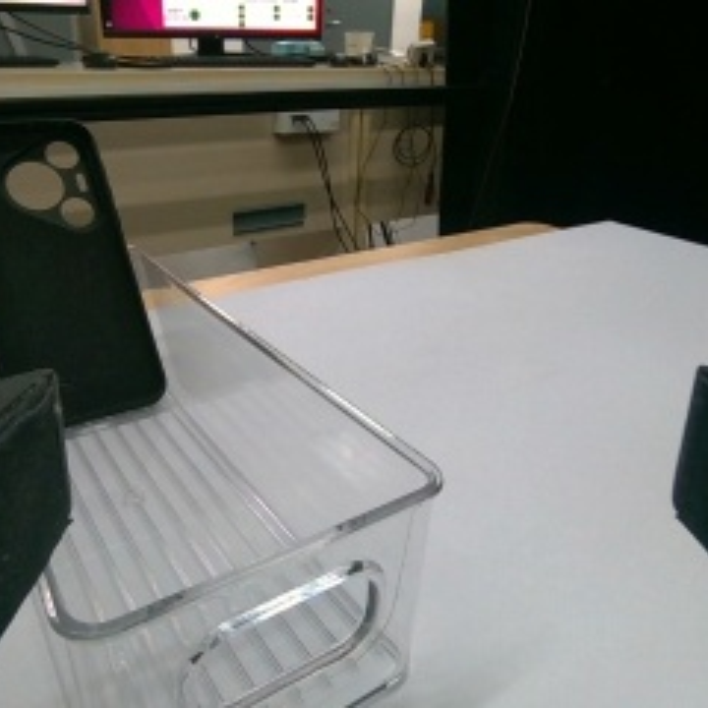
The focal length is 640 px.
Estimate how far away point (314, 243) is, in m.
1.786
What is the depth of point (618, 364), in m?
0.398
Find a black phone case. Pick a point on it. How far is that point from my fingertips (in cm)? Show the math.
Where the fingertips would meet: at (357, 396), depth ≈ 11.4 cm
Black phone case: at (51, 272), depth ≈ 33.0 cm
Forward = object depth - fingertip depth = 33.0 - 11.4 = 21.6 cm
Right of the fingertips ≈ -13.9 cm
Down from the fingertips ≈ -5.0 cm
Distance = √(forward² + right² + down²) = √(21.6² + (-13.9)² + (-5.0)²) = 26.2 cm
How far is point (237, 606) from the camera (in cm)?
13.9
